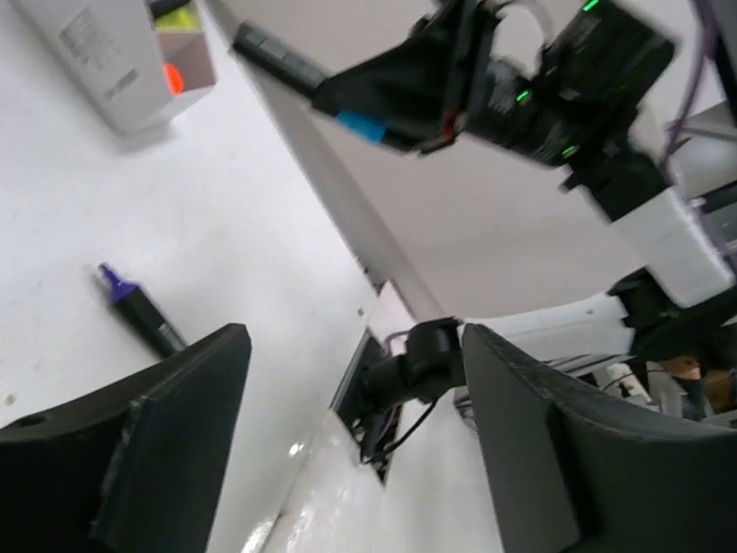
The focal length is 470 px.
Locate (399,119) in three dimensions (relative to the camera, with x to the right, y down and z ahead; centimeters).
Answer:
(2.0, -10.1, 29.8)

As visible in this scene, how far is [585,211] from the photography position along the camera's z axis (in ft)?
2.721

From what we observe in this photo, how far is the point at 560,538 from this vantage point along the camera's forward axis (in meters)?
0.078

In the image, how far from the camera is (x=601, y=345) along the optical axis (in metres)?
0.522

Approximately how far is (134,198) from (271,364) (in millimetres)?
203

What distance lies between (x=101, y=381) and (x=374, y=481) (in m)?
0.347

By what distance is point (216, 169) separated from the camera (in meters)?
0.543

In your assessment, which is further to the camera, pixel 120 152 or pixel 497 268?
pixel 497 268

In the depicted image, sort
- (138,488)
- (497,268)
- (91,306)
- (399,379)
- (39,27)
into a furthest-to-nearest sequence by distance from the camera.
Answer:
(497,268)
(399,379)
(39,27)
(91,306)
(138,488)

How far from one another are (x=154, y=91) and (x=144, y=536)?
405 millimetres

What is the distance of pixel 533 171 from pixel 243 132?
1.623ft

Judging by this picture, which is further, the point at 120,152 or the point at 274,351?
the point at 274,351

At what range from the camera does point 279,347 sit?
50.3 cm

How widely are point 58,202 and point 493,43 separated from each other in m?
0.327

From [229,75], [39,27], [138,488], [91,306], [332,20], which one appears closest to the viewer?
[138,488]

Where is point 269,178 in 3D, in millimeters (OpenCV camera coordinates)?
(-137, -136, 650)

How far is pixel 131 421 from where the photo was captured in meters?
0.079

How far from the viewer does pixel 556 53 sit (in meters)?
0.319

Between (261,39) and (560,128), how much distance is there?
0.218 metres

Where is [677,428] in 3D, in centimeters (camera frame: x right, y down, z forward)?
(4.2, 2.1, 6.1)

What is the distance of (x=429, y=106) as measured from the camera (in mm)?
304

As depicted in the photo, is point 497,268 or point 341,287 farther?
point 497,268

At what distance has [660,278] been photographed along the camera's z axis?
1.503 ft
